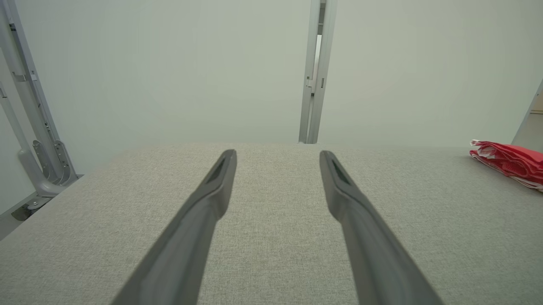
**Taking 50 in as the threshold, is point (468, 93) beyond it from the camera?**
No

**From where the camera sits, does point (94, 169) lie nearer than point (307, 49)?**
Yes

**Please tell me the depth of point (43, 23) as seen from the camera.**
Approx. 25.3 in

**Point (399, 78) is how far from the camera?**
Approx. 30.1 in

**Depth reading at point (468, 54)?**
Approx. 29.0 in

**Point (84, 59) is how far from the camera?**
Approx. 27.6 in

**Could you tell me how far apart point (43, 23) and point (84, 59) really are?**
Approx. 6.4 in

